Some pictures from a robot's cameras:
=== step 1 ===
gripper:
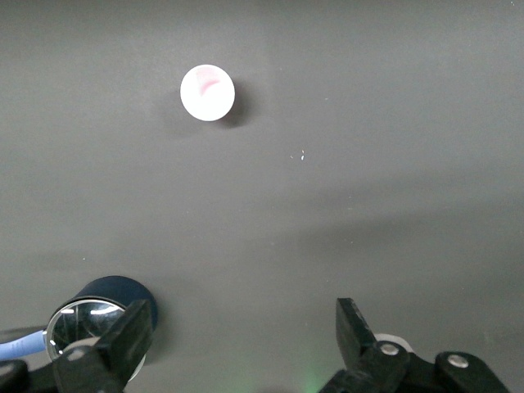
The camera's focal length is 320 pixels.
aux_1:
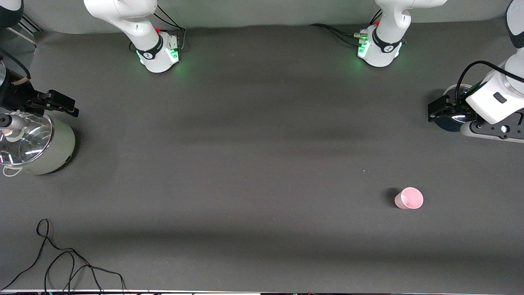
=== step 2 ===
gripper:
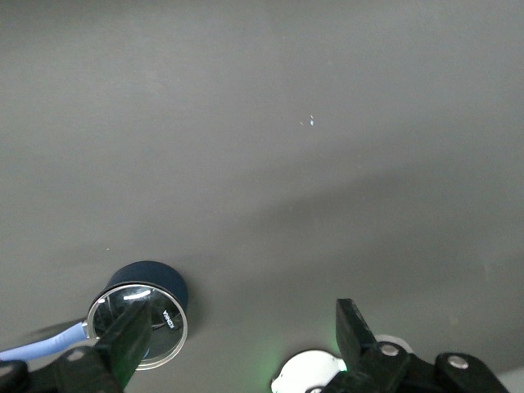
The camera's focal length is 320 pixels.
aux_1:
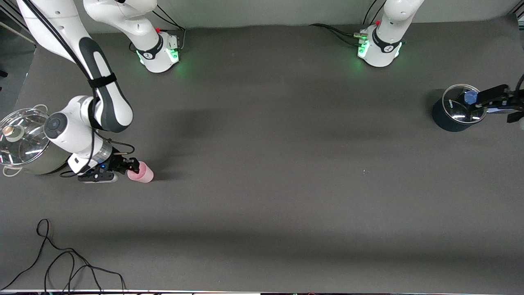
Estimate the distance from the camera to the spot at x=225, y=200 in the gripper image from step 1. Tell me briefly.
Roughly 567 mm from the viewpoint.
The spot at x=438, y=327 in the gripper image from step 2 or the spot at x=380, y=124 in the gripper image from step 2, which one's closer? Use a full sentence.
The spot at x=380, y=124 in the gripper image from step 2 is nearer the lens.
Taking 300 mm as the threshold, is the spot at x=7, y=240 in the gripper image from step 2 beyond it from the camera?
Yes
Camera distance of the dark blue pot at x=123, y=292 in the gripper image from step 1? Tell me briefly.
Looks like 570 mm.
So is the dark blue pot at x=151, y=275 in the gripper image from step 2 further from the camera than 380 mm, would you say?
Yes
